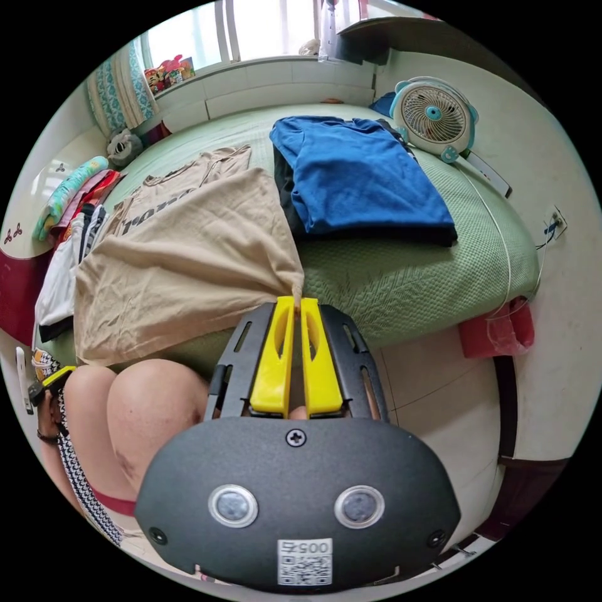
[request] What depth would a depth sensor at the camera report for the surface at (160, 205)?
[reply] 0.293 metres.
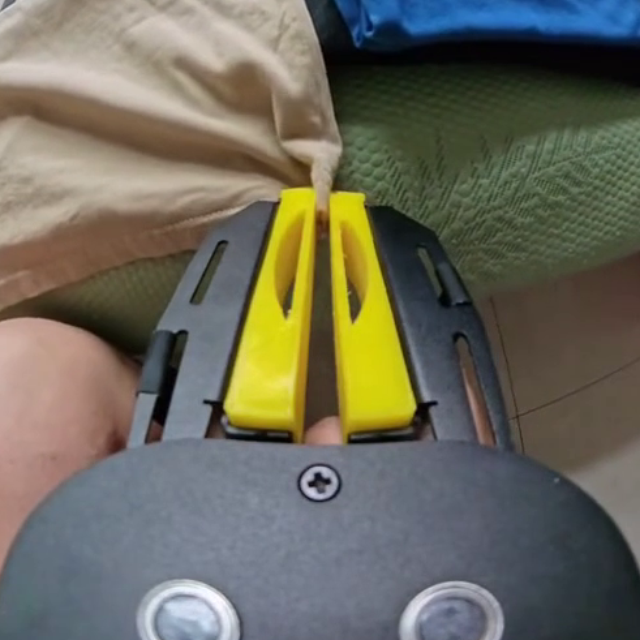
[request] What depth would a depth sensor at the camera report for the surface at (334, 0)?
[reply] 0.138 metres.
